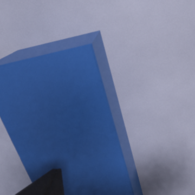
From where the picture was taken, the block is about 13.4 cm away.
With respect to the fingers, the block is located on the left.
